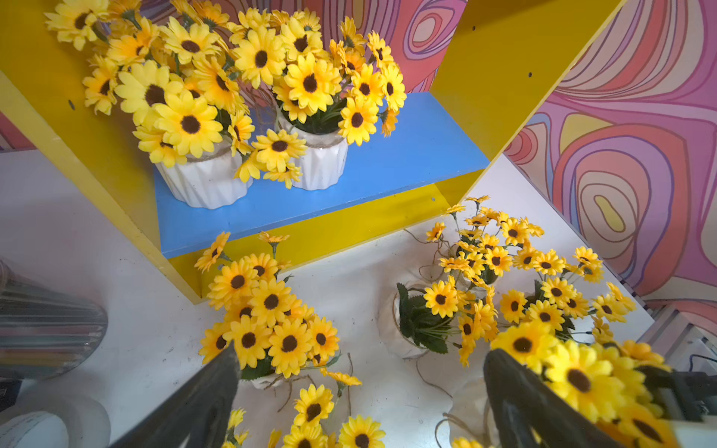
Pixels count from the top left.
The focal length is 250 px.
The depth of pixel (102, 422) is 27.0 cm.
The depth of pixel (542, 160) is 71.5 cm.
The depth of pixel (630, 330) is 50.1 cm.
